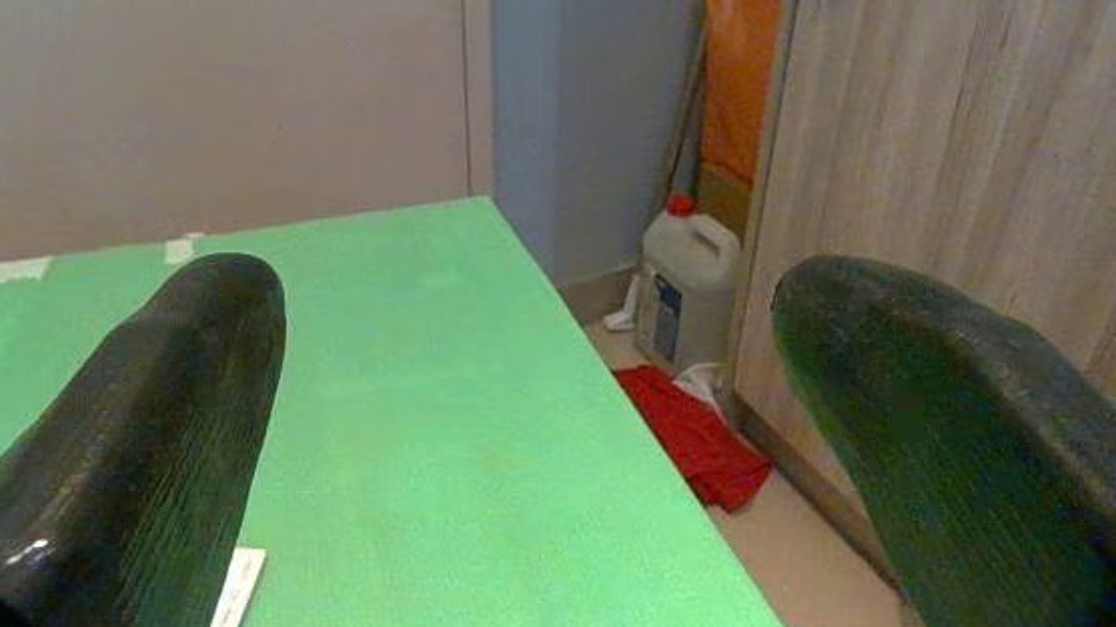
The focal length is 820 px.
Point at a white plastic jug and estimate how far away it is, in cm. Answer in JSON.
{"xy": [690, 249], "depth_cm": 108.5}
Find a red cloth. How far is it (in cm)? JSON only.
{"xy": [718, 463], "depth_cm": 100.1}
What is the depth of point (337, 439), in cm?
39.3
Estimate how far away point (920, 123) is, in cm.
72.0
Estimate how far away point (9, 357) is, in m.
0.466
